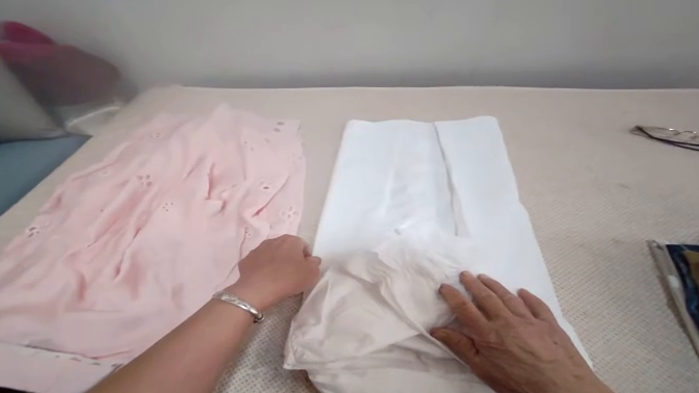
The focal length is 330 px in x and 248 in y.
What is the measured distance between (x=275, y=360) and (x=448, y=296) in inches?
8.37

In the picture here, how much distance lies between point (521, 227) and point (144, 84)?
0.87 meters

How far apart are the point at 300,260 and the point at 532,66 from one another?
724 millimetres

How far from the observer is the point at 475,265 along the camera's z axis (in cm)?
41.8

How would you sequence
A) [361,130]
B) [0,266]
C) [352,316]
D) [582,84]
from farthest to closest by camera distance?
[582,84]
[361,130]
[0,266]
[352,316]

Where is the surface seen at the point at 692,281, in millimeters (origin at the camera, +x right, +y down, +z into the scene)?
(360, 123, 391)

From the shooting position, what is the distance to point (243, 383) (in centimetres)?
30.4

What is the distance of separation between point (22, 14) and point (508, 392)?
1.29 m

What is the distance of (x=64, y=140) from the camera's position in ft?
2.13

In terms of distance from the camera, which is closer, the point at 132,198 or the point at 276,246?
the point at 276,246

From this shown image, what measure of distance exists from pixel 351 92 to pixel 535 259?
21.15 inches

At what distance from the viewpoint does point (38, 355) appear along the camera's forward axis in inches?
11.74

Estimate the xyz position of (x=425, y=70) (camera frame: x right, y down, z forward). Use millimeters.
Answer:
(153, -352, 777)

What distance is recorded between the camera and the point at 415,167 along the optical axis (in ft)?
1.82

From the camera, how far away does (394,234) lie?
0.41 m

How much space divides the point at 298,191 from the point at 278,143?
14.5 cm

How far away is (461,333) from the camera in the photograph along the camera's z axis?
332mm

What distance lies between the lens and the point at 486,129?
62.0cm

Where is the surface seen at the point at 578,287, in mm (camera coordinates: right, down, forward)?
(262, 144, 408)

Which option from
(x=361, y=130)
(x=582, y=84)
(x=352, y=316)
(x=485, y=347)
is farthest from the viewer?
(x=582, y=84)

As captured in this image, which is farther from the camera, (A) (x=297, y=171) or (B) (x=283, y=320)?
(A) (x=297, y=171)

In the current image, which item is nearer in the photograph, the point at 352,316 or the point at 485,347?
the point at 485,347

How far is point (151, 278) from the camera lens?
14.87 inches
